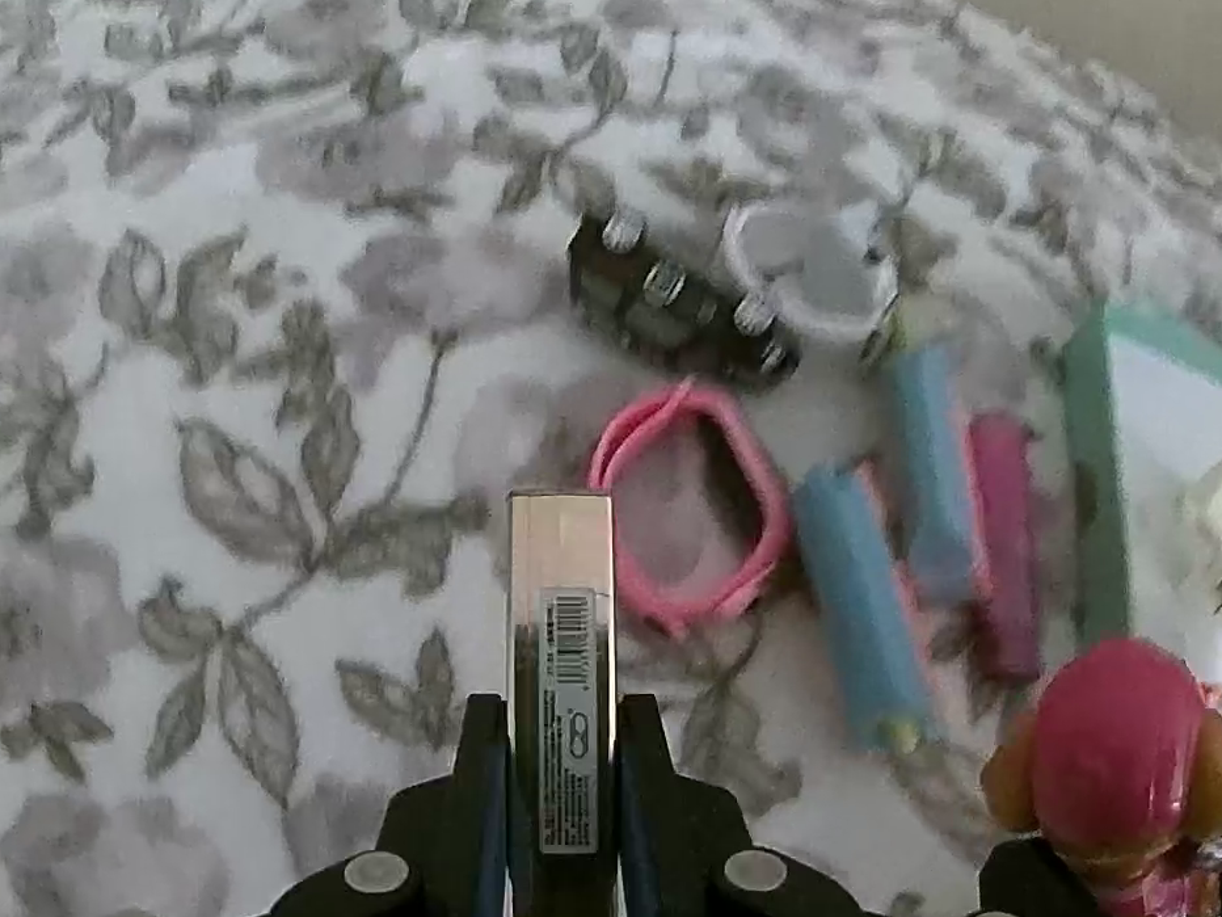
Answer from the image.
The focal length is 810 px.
Q: Before I do anything, I need to know how wide the toy car is.
A. 51 millimeters
B. 28 millimeters
C. 93 millimeters
D. 16 millimeters
A: B. 28 millimeters
Q: From this vantage point, how far off is the toy car?
A. 212 millimeters
B. 399 millimeters
C. 112 millimeters
D. 750 millimeters
A: A. 212 millimeters
Q: Depth reading at the floral bedspread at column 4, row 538?
A. 299 millimeters
B. 451 millimeters
C. 198 millimeters
D. 680 millimeters
A: C. 198 millimeters
Q: What's the span of the toy car along its longest direction?
A. 44 millimeters
B. 69 millimeters
A: B. 69 millimeters
